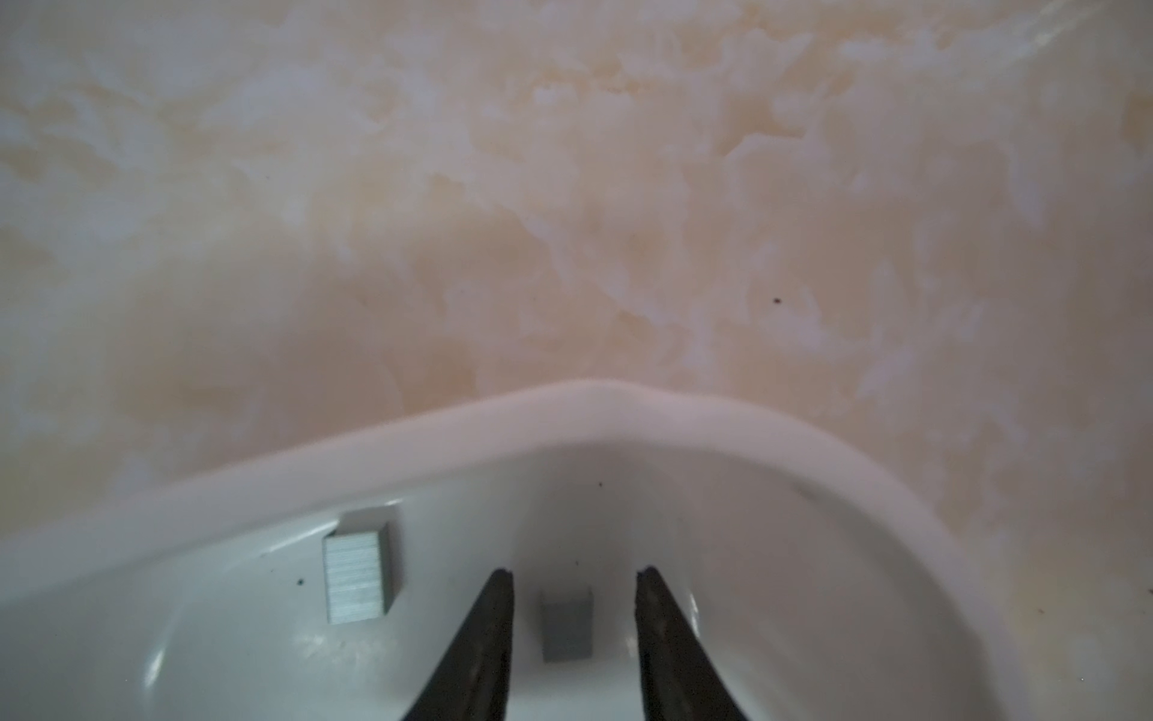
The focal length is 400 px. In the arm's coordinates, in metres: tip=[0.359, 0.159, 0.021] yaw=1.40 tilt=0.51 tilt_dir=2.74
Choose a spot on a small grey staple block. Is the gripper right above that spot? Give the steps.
Small grey staple block: pixel (358, 564)
Where the gripper would land: (564, 573)
Offset right in the picture ≈ -0.049 m
Offset up in the picture ≈ 0.007 m
Picture right, in the arm's axes = (cos(yaw), sin(yaw)) = (cos(1.40), sin(1.40)) = (0.170, 0.985)
Picture up, in the arm's axes = (-sin(yaw), cos(yaw)) = (-0.985, 0.170)
Move = offset right · picture right + offset up · picture up = -0.049 · (0.170, 0.985) + 0.007 · (-0.985, 0.170) = (-0.015, -0.047) m
Target = tip + move = (0.359, 0.159) + (-0.015, -0.047) = (0.344, 0.112) m
Distance to move = √((-0.015)² + (-0.047)²) = 0.049 m
Lined up (within 0.02 m)? 0.049 ≥ 0.02, so no
